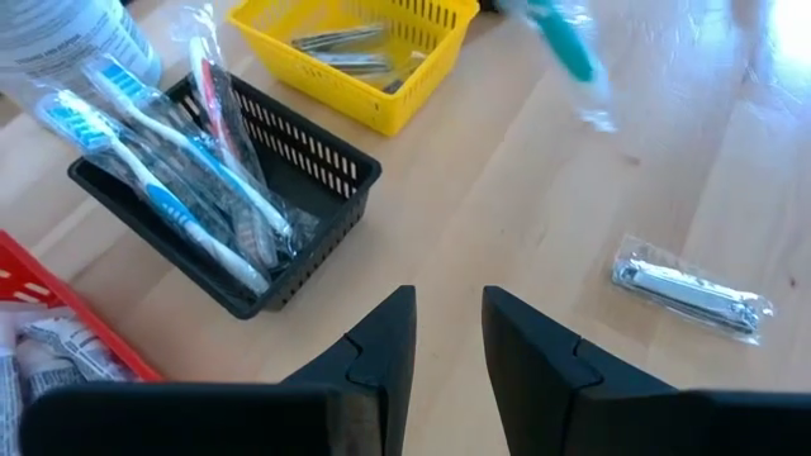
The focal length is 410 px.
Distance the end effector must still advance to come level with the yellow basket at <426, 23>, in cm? about 26.6 cm
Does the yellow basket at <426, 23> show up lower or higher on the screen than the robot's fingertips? higher
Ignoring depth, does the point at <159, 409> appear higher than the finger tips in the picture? no
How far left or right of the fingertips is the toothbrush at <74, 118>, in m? left: 0.200 m
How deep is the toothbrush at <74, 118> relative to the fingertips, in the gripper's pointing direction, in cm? about 14.0 cm
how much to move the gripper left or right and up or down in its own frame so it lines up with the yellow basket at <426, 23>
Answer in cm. right: 0.2 cm, then up: 10.1 cm
